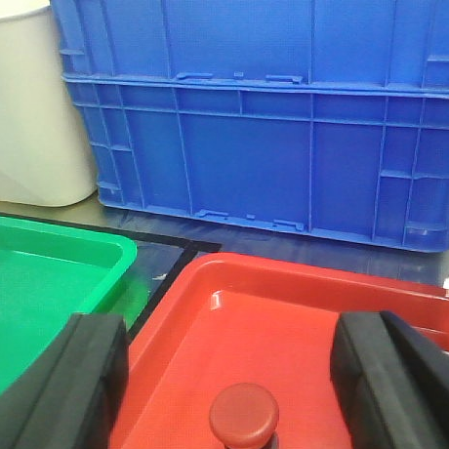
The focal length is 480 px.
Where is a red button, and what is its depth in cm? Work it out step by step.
Location: (244, 410)
Opposite edges: (221, 392), (269, 441)
Apparent span = sqrt((269 - 221)^2 + (441 - 392)^2) = 69 px
Actual span ≈ 3.6 cm
Distance from the camera = focal length * actual span / apparent span = 480 * 3.6 / 69 = 25.0 cm
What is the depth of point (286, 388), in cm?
36.3
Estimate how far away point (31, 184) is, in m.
0.596
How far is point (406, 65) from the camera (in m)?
0.396
